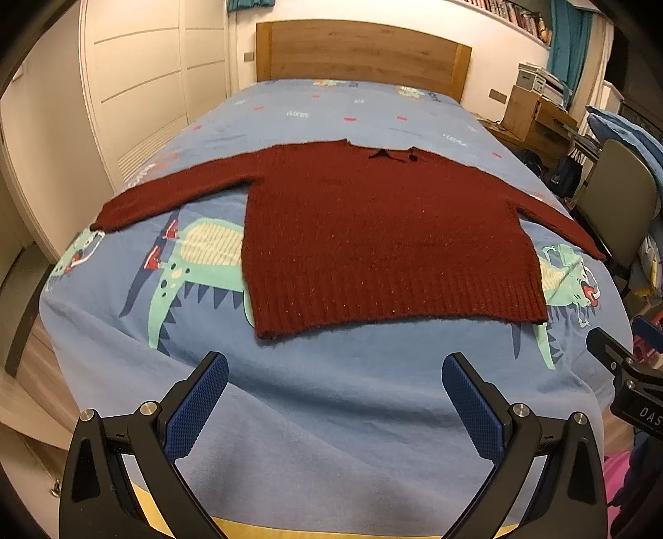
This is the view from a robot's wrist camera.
Is there a dark red knitted sweater in view?

yes

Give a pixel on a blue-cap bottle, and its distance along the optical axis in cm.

The camera can't see the blue-cap bottle from here.

What is the depth value of point (335, 141)?

~48.9 cm

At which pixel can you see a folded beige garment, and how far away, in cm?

This image doesn't seem to have a folded beige garment in it.

Between point (505, 97) and point (127, 264), what's closest to the camera?

point (127, 264)

Is point (429, 132) or the bed at (332, 435) the nearer one?

the bed at (332, 435)

